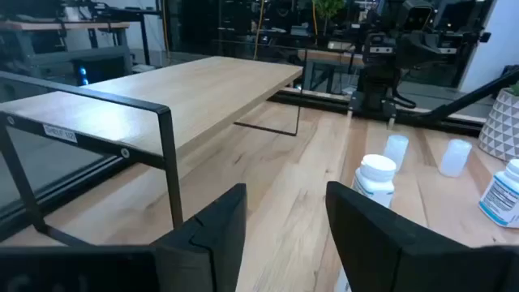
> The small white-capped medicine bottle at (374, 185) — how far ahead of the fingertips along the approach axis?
18.6 centimeters
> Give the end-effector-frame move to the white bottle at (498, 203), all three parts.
right by 31.2 centimeters / down by 13.5 centimeters / forward by 21.4 centimeters
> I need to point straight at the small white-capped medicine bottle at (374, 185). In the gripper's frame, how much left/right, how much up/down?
right by 12.4 centimeters / down by 9.3 centimeters
